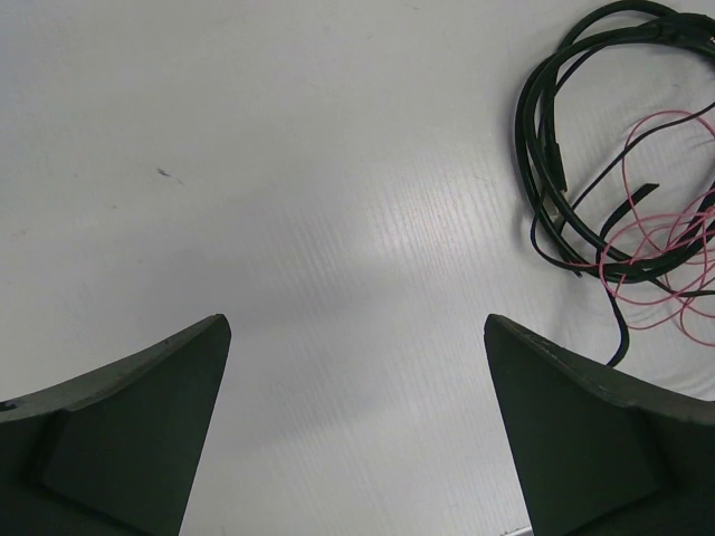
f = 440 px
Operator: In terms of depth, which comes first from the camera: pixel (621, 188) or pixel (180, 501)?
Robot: pixel (180, 501)
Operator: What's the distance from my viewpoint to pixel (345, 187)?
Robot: 9.6 inches
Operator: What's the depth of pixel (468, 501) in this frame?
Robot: 10.4 inches
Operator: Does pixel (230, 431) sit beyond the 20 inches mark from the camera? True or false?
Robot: false
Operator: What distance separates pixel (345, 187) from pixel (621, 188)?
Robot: 6.3 inches
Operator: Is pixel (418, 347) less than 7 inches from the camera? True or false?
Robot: false
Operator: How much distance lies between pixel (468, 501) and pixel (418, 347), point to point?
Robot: 4.0 inches
